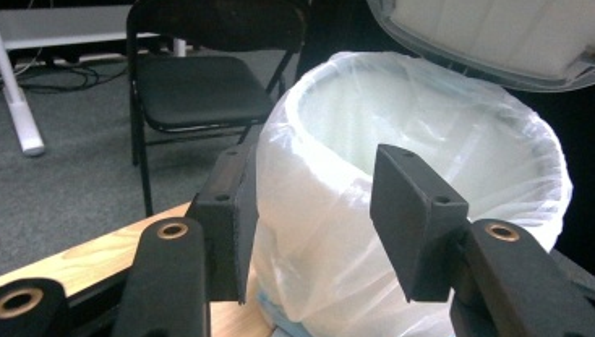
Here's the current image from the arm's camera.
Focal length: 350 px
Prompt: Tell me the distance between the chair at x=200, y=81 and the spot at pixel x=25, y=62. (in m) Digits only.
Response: 1.186

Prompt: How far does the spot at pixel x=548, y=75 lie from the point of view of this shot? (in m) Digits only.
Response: 0.290

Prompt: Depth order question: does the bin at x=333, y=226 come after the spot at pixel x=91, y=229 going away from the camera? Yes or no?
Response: no

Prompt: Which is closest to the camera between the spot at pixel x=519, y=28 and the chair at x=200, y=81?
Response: spot at pixel x=519, y=28

